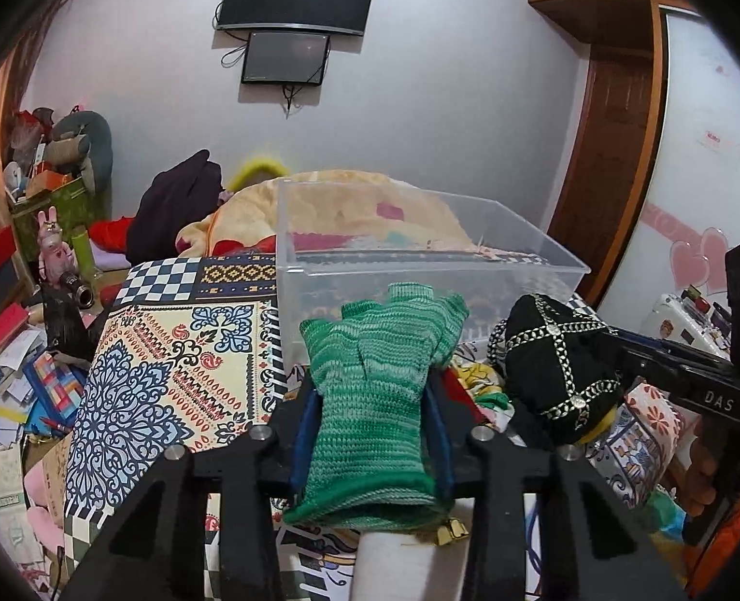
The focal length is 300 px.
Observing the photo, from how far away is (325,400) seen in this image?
0.095m

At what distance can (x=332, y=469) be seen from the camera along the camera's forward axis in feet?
0.264

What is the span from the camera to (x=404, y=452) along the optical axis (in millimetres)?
85

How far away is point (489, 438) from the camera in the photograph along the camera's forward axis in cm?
7.2

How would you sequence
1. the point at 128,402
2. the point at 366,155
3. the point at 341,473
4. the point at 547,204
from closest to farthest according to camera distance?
the point at 341,473, the point at 128,402, the point at 366,155, the point at 547,204

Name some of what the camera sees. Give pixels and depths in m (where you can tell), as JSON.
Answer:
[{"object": "yellow blanket", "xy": [353, 203], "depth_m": 0.285}, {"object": "green knitted glove", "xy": [373, 391], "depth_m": 0.095}, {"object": "clear plastic bin", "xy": [421, 261]}]

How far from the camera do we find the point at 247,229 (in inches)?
24.77

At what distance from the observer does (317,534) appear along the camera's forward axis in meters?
0.101

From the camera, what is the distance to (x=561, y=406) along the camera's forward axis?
116 millimetres

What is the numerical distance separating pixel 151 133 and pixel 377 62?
1.226 metres

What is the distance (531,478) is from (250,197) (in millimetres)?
851

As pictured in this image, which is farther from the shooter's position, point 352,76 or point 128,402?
point 352,76

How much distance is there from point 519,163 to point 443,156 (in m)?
0.640

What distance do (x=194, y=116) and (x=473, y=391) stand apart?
5.377ft

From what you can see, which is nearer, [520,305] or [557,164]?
[520,305]

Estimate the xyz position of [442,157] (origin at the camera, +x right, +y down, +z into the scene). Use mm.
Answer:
(433, -864, 1605)

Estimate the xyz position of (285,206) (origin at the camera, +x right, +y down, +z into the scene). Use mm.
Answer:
(-61, -68, 201)

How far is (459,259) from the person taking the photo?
0.337 metres
